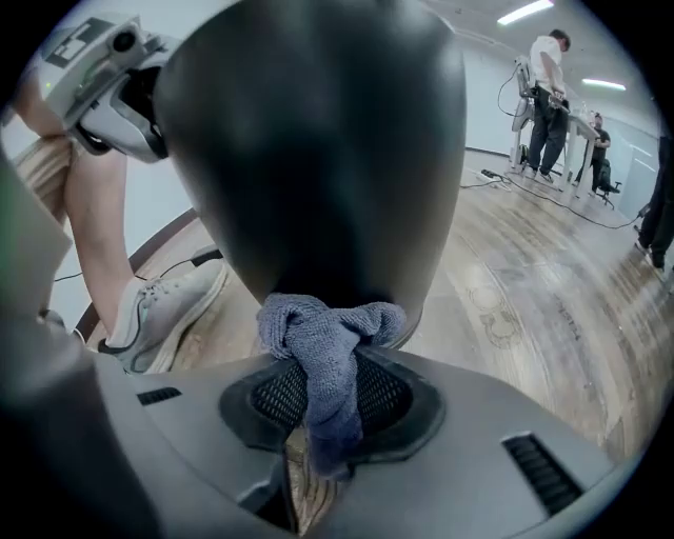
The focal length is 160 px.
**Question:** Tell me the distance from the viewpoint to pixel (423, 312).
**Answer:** 7.8 in

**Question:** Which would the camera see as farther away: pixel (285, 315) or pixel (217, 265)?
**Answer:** pixel (217, 265)

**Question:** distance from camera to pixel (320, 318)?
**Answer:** 3.3 in

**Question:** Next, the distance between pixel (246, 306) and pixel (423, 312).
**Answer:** 11.4 in

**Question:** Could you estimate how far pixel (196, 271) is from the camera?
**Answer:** 10.7 in

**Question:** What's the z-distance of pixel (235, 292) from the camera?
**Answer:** 11.7 in

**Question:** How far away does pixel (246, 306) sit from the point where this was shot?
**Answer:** 10.4 in

